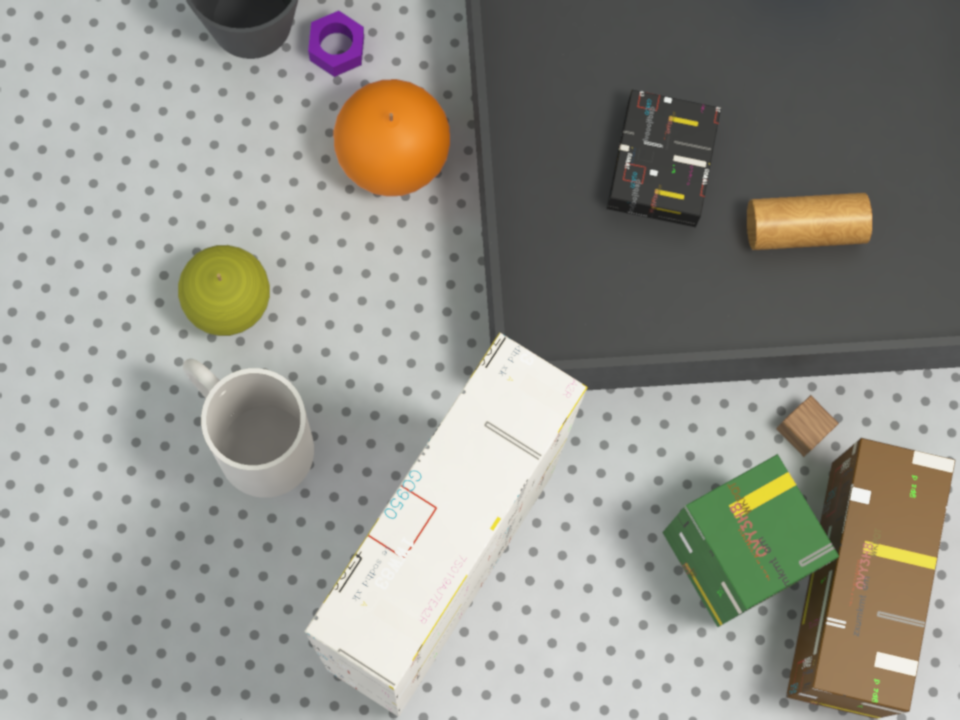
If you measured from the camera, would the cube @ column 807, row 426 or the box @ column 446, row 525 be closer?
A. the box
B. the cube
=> A. the box
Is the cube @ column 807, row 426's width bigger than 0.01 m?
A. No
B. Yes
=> B. Yes
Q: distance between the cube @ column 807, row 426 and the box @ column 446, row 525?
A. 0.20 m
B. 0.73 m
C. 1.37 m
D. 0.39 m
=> D. 0.39 m
